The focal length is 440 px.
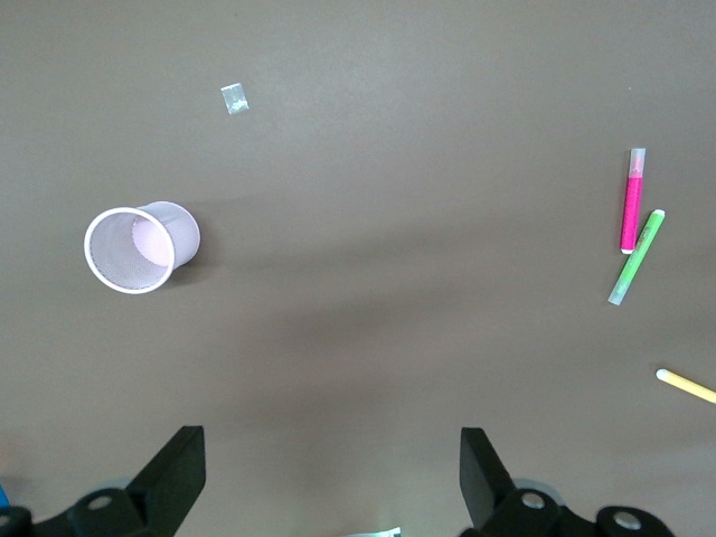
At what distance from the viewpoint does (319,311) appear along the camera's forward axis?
56.3 cm

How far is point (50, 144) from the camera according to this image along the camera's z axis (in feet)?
1.636

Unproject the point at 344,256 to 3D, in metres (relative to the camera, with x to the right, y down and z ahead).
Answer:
(-0.022, -0.021, 0.546)

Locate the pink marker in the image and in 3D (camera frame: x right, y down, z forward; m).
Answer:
(631,200), at (0.335, -0.090, 0.533)

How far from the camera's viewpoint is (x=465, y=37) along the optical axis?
0.487 m

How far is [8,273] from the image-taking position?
21.03 inches

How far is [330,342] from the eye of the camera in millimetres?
575

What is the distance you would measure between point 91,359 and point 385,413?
400 millimetres

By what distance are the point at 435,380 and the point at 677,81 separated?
18.55 inches

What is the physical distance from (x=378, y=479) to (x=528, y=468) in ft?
0.733

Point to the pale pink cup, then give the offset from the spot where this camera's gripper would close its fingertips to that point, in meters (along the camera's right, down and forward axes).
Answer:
(140, 245), offset (-0.259, -0.096, 0.361)

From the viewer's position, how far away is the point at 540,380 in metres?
0.603

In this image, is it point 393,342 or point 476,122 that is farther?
point 393,342

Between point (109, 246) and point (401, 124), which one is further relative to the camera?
point (401, 124)

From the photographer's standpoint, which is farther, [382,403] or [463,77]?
[382,403]

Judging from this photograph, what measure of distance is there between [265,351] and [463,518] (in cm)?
40.2

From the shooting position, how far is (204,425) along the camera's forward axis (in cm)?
59.9

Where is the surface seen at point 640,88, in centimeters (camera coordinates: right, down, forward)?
(33.1, -21.9, 50.9)

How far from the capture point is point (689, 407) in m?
0.624

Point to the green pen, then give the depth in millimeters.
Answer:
(636, 256), 550 millimeters
